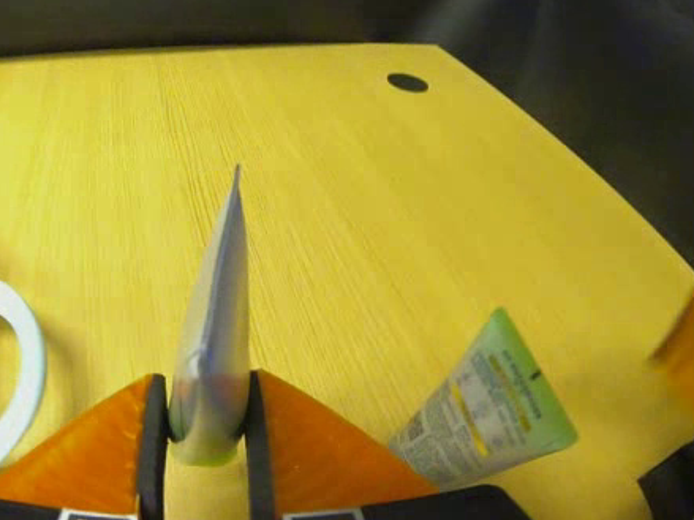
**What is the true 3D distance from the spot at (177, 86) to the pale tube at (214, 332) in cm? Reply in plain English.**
Just about 51.0 cm.

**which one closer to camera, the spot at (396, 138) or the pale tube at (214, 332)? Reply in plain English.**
The nearer one is the pale tube at (214, 332).

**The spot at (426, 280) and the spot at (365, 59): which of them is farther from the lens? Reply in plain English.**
The spot at (365, 59) is further away.

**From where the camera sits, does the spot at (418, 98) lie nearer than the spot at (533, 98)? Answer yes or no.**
Yes

